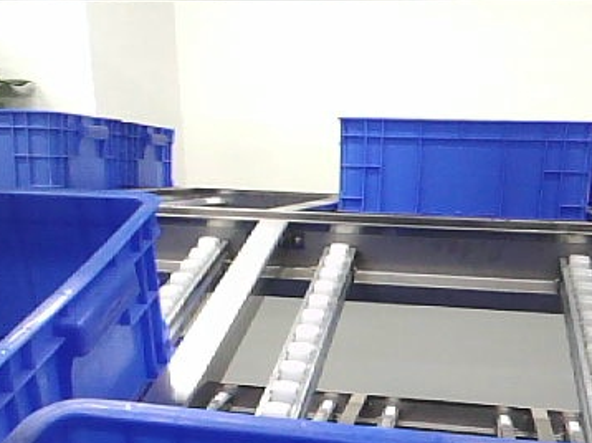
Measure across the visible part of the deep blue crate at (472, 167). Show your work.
Physical span ~ 42.9 cm
Edges: (342, 167), (591, 171)
Apparent span = sqrt((591 - 342)**2 + (171 - 167)**2) = 249 px
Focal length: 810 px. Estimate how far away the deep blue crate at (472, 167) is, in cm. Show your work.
Distance from the camera = focal length * physical span / apparent span = 810 * 42.9 / 249 = 139.6 cm
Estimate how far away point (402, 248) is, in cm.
108.4
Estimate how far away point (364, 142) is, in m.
1.443
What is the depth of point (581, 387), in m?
0.776
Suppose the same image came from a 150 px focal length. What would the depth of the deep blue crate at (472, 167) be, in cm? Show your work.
Distance from the camera = focal length * physical span / apparent span = 150 * 42.9 / 249 = 25.8 cm
